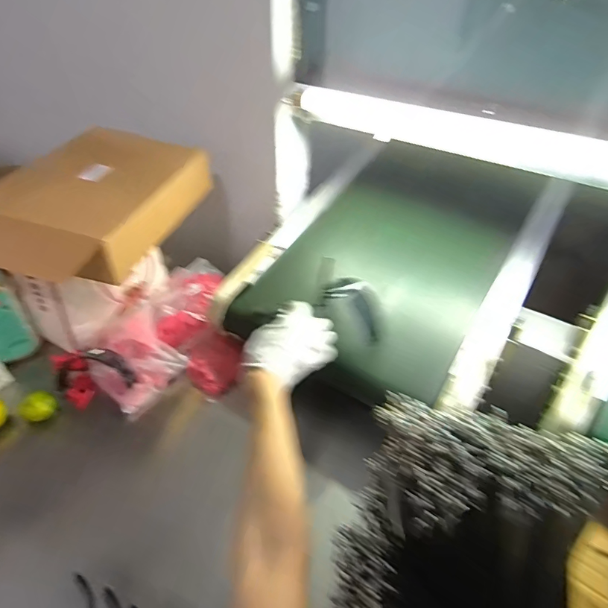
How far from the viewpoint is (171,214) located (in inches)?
30.03

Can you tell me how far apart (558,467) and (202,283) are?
74.9cm

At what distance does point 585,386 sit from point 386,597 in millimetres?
488

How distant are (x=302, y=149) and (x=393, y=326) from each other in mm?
478

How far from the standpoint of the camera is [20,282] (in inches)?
28.78

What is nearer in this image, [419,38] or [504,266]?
[504,266]

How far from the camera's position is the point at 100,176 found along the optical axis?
78.6 cm

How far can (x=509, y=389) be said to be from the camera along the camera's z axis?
38.30 inches

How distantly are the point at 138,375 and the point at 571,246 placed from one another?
1.00 metres

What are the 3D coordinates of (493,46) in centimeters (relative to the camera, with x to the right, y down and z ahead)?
(94.6, -128.4, 211.5)

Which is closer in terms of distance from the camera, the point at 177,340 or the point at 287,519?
the point at 287,519

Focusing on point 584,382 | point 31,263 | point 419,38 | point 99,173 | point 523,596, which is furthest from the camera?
point 419,38

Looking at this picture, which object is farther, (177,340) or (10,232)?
(177,340)

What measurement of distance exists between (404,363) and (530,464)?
1.250 feet

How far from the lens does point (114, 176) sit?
0.80 meters

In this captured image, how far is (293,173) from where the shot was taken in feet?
3.23

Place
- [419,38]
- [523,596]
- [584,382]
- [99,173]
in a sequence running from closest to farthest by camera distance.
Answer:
1. [523,596]
2. [584,382]
3. [99,173]
4. [419,38]

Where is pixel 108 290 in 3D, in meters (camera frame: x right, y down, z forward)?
(-0.376, -0.026, 0.815)

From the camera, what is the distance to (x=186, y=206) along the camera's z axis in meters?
0.81

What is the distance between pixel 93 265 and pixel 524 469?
0.61 meters

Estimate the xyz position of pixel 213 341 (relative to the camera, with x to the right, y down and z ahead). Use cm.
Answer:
(-17.8, 7.4, 83.2)

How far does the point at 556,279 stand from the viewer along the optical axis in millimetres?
1025

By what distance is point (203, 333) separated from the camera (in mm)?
837
